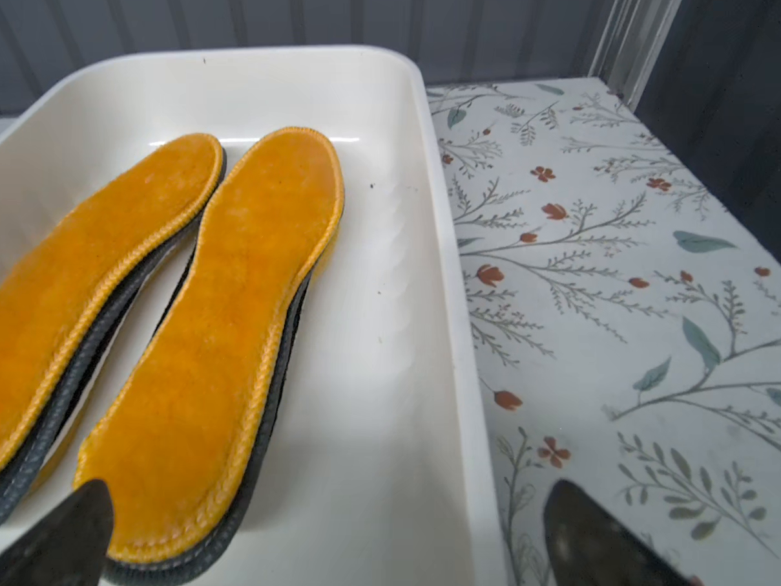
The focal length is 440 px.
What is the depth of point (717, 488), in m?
0.17
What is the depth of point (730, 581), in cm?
15.5
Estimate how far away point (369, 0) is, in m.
0.40
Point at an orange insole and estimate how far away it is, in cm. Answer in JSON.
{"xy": [168, 449], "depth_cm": 15.5}
